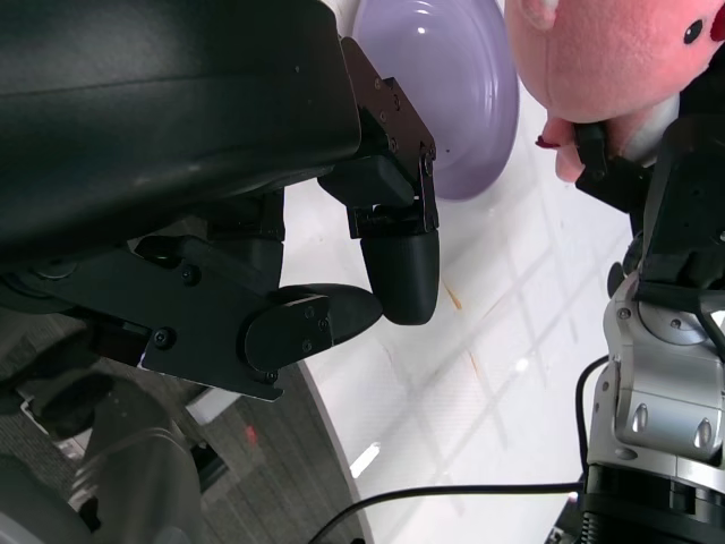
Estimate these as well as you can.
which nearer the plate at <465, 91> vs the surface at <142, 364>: the surface at <142, 364>
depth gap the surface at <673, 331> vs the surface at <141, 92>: 18.0 cm
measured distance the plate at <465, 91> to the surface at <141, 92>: 39.4 cm
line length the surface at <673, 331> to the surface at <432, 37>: 29.0 cm
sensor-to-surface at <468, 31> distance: 40.2 cm
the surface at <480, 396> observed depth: 47.9 cm
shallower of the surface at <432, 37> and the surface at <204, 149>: the surface at <204, 149>
